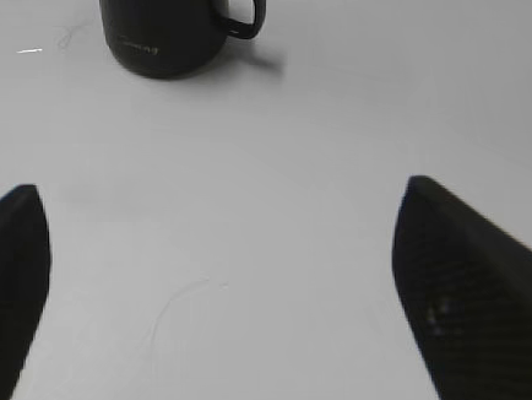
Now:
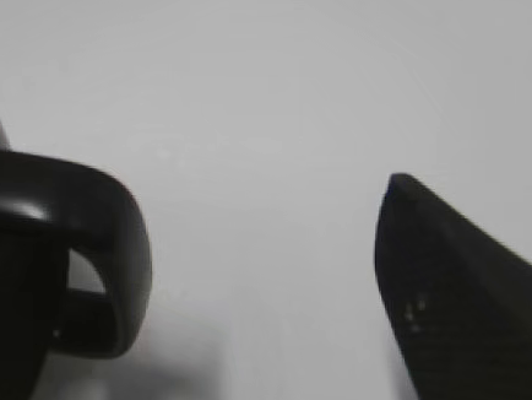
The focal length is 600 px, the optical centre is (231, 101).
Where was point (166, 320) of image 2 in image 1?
[269, 46]
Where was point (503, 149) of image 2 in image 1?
[422, 6]
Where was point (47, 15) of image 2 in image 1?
out of view
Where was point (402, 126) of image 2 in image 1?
out of view
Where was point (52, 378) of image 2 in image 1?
[231, 55]
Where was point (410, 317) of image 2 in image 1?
on the gripper
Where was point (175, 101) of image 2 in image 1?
out of view
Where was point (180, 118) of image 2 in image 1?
out of view
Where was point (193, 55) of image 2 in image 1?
out of view
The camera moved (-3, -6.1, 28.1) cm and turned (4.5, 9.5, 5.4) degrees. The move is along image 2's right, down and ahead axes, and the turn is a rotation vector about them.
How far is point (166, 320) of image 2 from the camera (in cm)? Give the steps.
In image 1: (269, 46)
Lens distortion: small
Without the rotation = (269, 46) rotated by (-4.5, -9.5, -5.4) degrees = (166, 95)
Parallax in y = 95 - 320 = -225 px
Pixels from centre = 95 - 101 = -6 px
Depth = (focal length * move down - pixels from centre * move ahead) / parallax = (600 * (-6.1) - (-6) * 28.1) / (-225) = (-3660 - (-168.6)) / (-225) = -3491.4 / (-225) = 15.5 cm
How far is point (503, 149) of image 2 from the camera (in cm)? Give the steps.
In image 1: (422, 6)
Lens distortion: small
Without the rotation = (422, 6) rotated by (-4.5, -9.5, -5.4) degrees = (309, 44)
Parallax in x = 309 - 503 = -194 px
Pixels from centre = 309 - 231 = 78 px
Depth = (focal length * move right - pixels from centre * move ahead) / parallax = (600 * (-3) - 78 * 28.1) / (-194) = (-1800 - 2191.8) / (-194) = -3991.8 / (-194) = 20.6 cm
